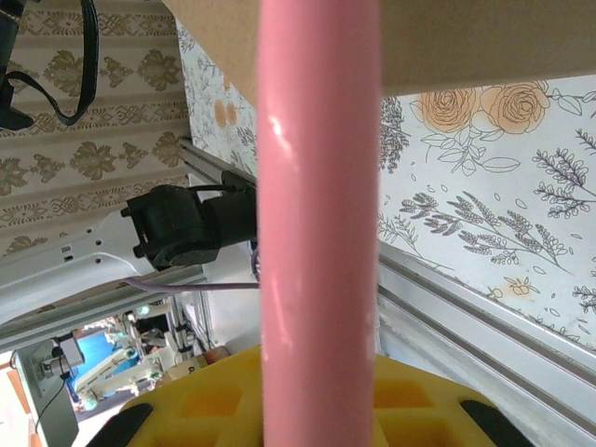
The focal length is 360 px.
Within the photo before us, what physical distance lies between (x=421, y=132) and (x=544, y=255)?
10.2 cm

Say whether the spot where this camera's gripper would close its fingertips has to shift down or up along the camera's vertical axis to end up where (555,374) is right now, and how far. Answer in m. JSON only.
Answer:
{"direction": "down", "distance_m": 0.049}

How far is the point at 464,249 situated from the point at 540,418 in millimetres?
109

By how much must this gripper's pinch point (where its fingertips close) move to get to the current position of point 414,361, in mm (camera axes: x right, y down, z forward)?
(92, 78, 203)

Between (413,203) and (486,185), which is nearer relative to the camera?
(486,185)

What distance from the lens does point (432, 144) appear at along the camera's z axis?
230 millimetres

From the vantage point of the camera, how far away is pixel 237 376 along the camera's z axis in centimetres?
7.3

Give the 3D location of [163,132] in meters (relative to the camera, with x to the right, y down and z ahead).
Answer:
(-0.258, -0.170, 0.681)

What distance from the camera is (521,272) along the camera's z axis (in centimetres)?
20.2

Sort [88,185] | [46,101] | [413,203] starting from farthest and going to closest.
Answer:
[88,185]
[46,101]
[413,203]

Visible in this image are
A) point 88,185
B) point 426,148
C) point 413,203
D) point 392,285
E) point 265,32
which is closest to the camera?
point 265,32

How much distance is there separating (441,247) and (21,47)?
2.106 ft

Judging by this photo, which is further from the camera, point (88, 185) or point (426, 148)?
point (88, 185)

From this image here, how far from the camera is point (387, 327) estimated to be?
12.38 inches

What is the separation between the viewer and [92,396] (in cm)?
114.3

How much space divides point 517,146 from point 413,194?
7.8 cm

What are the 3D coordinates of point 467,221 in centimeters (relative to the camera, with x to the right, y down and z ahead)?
(10.3, -0.1, 22.3)

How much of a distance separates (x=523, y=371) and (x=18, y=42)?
721mm

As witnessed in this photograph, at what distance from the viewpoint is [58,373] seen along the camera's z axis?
2.784 feet

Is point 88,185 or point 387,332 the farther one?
point 88,185

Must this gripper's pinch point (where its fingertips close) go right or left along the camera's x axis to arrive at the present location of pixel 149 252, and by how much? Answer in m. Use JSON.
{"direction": "left", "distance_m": 0.151}

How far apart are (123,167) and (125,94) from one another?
0.418ft

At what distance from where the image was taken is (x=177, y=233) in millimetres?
373

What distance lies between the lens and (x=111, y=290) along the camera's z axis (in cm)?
72.1

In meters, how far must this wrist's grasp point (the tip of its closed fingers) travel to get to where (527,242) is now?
0.161

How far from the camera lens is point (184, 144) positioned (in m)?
0.686

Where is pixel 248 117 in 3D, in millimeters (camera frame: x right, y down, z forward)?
(-63, -127, 437)
